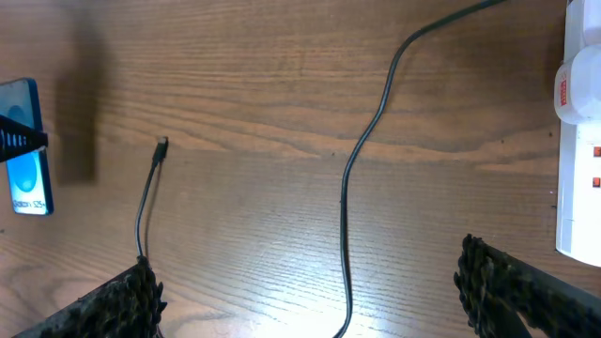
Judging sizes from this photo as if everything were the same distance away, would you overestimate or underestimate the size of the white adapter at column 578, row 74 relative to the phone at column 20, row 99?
Overestimate.
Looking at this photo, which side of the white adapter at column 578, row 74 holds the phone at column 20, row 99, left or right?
Left.
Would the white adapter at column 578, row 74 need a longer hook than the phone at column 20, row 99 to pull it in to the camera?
No.
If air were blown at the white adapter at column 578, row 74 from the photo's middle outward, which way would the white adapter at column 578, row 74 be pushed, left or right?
Right.
